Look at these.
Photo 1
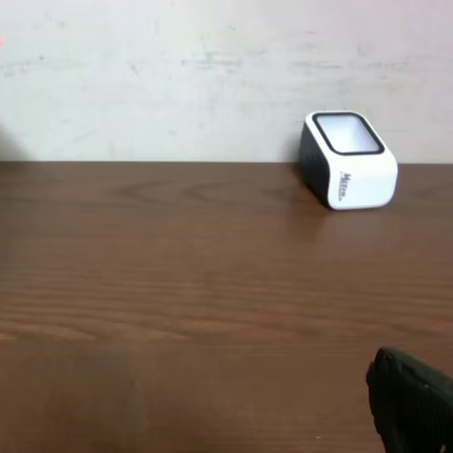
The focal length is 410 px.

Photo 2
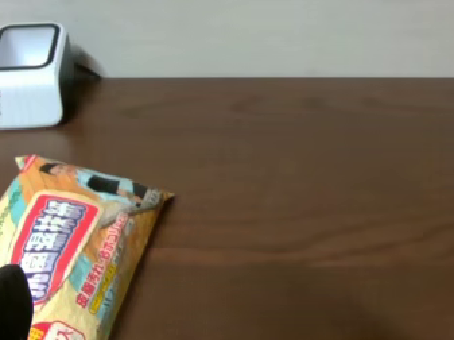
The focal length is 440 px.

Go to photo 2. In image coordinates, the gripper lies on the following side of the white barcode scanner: right.
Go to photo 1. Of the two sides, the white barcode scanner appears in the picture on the right.
